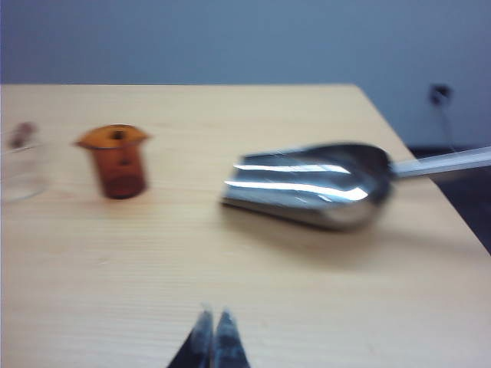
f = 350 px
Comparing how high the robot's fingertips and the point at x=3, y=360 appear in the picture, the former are higher.
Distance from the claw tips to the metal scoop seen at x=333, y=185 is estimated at 281 millimeters.
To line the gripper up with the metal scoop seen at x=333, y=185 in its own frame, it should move 90 millimeters right and 108 millimeters down.
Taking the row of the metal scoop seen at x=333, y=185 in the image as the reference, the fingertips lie below it.
